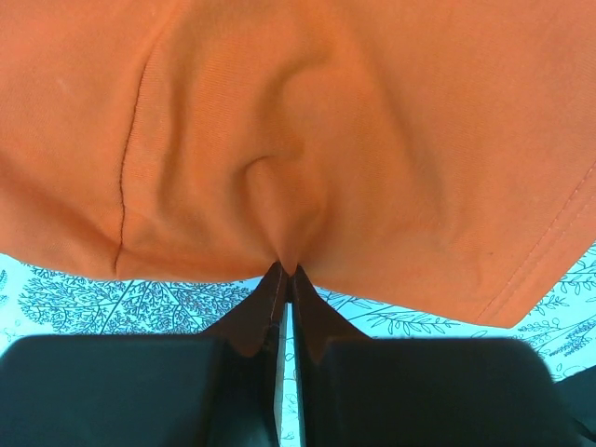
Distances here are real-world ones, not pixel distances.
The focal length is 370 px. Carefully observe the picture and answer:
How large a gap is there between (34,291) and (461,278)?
0.615 ft

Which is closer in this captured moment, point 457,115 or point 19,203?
point 457,115

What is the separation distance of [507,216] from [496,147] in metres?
0.028

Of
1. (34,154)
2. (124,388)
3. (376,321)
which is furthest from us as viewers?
(376,321)

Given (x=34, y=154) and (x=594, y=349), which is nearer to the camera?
(x=34, y=154)

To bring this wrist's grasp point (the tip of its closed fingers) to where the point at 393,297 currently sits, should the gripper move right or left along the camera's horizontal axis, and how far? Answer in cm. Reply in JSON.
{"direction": "right", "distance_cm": 4.5}

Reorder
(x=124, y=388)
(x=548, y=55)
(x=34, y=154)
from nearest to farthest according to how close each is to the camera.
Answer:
(x=124, y=388)
(x=548, y=55)
(x=34, y=154)

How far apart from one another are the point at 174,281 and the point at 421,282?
3.98 inches

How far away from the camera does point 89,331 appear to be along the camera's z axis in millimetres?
183

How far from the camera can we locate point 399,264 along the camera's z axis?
0.465 ft

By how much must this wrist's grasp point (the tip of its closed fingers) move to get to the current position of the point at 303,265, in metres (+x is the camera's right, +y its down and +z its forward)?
(0.006, -0.003, -0.006)

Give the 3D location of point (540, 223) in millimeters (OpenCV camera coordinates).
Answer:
(89, -1, 128)

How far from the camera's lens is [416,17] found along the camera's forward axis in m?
0.095

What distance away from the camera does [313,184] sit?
0.415ft

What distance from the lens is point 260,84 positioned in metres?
0.106

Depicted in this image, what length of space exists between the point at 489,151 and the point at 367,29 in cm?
5.4

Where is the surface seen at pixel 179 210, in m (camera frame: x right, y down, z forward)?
(-0.040, -0.006, 0.131)

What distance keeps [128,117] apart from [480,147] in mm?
110

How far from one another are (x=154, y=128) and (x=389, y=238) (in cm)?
8.9

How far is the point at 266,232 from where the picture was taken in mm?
135

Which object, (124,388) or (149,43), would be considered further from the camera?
(149,43)

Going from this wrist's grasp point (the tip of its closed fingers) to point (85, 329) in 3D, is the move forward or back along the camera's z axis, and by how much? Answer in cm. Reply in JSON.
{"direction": "forward", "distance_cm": 3.2}

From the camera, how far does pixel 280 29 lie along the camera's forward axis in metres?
0.098

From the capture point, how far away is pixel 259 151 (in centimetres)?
11.8

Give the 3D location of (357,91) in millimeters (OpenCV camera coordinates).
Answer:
(20, -40, 108)

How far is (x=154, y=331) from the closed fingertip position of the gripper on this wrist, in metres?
0.080

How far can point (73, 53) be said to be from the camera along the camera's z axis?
0.341 feet
